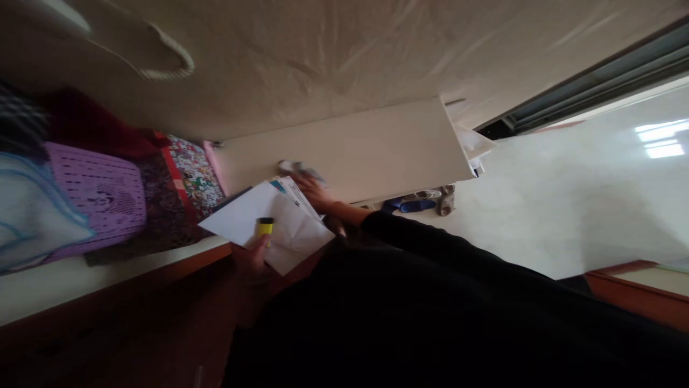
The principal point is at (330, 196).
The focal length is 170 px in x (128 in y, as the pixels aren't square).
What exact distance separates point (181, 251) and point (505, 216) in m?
2.52

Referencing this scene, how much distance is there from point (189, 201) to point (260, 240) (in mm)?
188

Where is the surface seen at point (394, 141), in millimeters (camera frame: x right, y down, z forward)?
(273, -308, 711)

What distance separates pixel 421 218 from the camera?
4.497ft

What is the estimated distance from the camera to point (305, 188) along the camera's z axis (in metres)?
0.43

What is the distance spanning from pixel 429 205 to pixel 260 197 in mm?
1474

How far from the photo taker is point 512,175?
5.256 ft

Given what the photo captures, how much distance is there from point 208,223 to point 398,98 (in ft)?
1.91

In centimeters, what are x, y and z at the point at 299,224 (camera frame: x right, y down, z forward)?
(-6.3, 7.6, 34.1)

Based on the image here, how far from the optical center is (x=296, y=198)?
362mm

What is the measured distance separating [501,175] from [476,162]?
1312 mm

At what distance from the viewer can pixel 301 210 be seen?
342 millimetres

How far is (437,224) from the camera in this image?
1388 millimetres

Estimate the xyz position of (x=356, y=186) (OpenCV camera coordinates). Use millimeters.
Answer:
(129, -66, 845)

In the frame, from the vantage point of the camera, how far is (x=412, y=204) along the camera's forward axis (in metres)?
1.37

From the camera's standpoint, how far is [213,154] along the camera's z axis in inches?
18.14

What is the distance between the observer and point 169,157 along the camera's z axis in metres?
0.34

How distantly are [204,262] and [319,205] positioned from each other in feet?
1.74

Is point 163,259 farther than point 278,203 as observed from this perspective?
Yes

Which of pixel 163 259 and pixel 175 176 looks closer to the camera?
pixel 175 176
